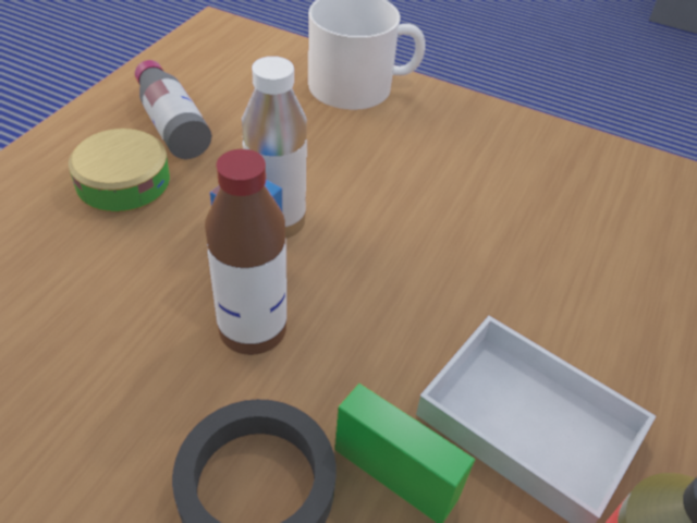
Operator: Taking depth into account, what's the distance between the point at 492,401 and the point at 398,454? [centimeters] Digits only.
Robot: 11.3
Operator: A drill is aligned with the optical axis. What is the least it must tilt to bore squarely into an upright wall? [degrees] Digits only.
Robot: 47
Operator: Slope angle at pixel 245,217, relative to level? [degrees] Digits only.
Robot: 67
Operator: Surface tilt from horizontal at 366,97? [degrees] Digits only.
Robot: 89
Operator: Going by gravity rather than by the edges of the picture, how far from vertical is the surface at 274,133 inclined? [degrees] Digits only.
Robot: 22
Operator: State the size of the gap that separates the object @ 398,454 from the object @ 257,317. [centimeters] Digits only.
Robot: 8.9
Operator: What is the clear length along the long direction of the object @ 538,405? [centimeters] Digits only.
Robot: 12.8
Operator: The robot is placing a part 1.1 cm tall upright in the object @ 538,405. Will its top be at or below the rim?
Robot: yes
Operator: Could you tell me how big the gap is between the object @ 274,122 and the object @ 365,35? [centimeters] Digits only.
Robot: 16.1
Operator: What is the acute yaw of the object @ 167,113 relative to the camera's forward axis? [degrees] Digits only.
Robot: 32
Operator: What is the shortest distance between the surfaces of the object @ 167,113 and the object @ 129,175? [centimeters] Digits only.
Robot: 0.7
